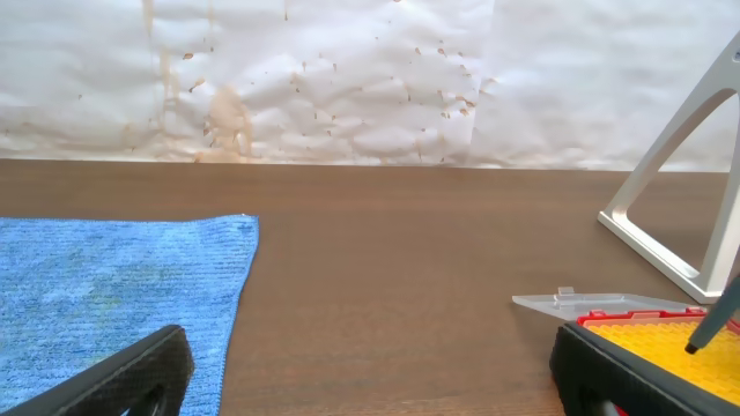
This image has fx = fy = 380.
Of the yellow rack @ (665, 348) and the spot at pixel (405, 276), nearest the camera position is the yellow rack @ (665, 348).
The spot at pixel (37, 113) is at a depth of 529 millimeters.
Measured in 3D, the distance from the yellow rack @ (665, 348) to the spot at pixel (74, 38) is 731 millimeters.
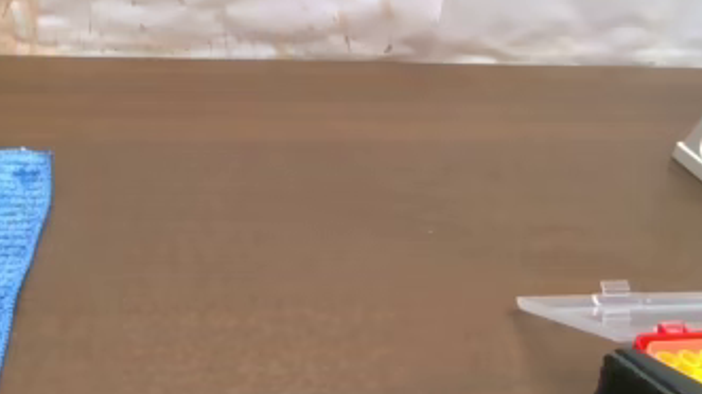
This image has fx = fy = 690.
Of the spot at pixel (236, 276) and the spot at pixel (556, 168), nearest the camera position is the spot at pixel (236, 276).
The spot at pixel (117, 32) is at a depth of 564 millimeters.
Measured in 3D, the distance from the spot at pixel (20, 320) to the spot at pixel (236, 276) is 111 millimeters.
